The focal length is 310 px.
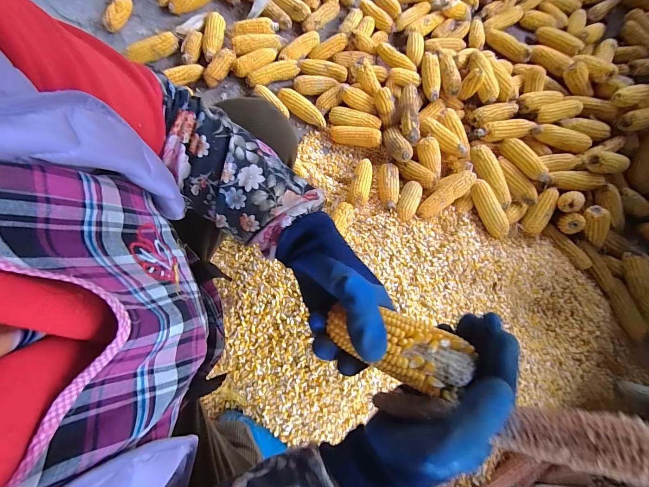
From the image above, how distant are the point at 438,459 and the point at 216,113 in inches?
14.78

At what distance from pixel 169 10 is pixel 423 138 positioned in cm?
98.9

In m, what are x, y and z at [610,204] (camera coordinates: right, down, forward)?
(0.836, -0.114, 0.895)

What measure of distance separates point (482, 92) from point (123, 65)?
3.333 feet

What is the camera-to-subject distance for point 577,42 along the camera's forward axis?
1090 mm

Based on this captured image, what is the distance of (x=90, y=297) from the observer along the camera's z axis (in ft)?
0.512

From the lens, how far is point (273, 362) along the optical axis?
0.661 metres

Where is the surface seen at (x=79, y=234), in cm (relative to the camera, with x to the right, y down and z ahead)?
(-13.6, -0.5, 17.0)

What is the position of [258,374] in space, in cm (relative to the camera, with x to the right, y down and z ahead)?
(-14.4, 28.6, 66.7)

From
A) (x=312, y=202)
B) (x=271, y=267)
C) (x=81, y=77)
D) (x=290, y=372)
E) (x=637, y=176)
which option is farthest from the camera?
(x=637, y=176)

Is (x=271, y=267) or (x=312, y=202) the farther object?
(x=271, y=267)

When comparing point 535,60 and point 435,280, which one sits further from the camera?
point 535,60

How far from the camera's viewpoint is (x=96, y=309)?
0.158 meters

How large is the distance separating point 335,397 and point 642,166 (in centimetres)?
124.7

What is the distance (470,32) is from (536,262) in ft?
2.879

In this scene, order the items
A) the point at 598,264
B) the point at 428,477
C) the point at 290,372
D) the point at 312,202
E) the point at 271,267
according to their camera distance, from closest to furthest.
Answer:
the point at 428,477
the point at 312,202
the point at 290,372
the point at 271,267
the point at 598,264

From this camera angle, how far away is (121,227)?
0.644 feet

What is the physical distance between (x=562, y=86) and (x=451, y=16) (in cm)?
46.0

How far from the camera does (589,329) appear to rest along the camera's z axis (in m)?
0.793

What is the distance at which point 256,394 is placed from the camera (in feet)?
2.244

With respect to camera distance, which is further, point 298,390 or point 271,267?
point 271,267

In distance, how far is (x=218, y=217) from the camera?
12.76 inches

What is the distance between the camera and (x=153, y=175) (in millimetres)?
224
